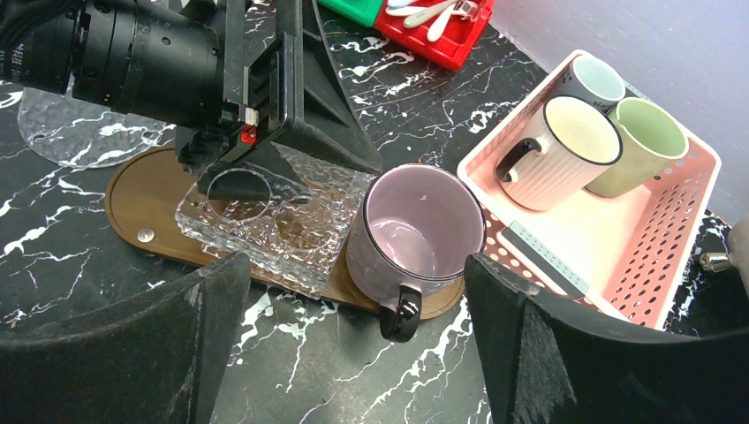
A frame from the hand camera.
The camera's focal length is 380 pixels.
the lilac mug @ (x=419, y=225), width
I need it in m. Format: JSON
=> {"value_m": 0.075}
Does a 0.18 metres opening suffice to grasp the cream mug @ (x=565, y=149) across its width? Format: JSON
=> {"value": true}
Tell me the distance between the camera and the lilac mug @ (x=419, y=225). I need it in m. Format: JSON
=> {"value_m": 0.337}
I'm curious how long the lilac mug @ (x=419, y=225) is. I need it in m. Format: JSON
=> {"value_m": 0.113}
